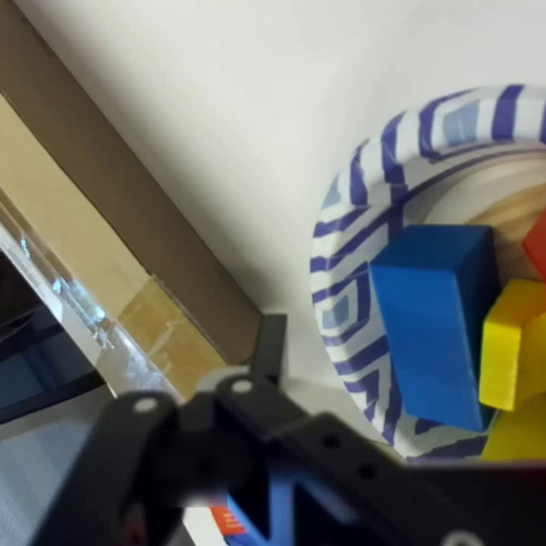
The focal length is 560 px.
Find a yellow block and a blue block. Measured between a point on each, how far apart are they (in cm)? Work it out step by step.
Yellow block: pixel (526, 315), depth ≈ 16.0 cm
Blue block: pixel (435, 266), depth ≈ 16.2 cm
Offset in the image plane ≈ 2.9 cm
Depth offset = 16.2 - 16.0 = 0.2 cm
Distance = √(offset in the image plane² + depth offset²) = √(2.9² + 0.2²) = 2.9 cm
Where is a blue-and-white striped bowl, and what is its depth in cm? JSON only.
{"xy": [486, 123], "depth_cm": 13.1}
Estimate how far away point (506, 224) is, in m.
0.180
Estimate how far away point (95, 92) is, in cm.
29.2
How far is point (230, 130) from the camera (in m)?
0.242
